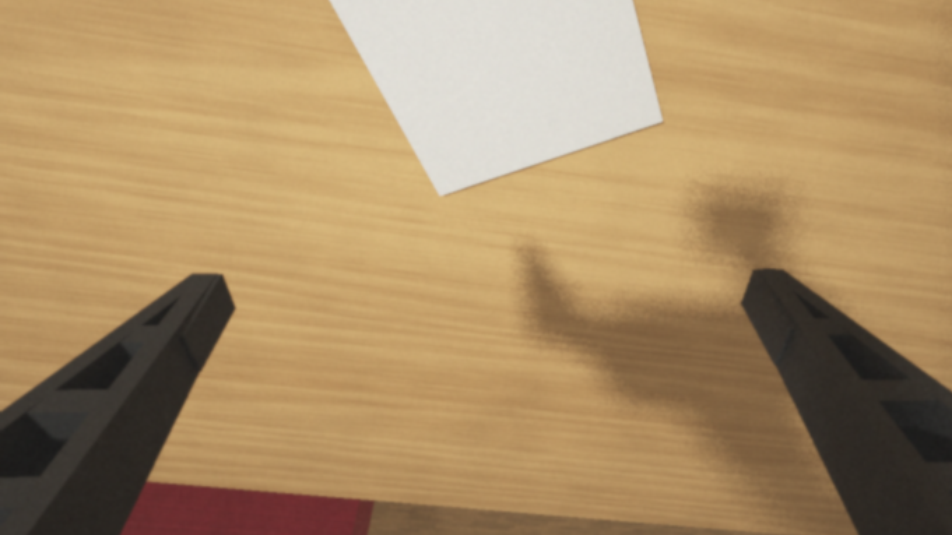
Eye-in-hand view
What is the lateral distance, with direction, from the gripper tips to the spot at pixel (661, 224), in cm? Right by 8.7 cm.
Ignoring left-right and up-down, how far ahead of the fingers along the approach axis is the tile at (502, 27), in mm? 143 mm.
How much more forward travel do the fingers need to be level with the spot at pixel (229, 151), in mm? 151 mm.
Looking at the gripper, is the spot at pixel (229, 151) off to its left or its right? Left.
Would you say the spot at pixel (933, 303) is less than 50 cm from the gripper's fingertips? Yes.
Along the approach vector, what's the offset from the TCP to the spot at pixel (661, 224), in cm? 14.6 cm.
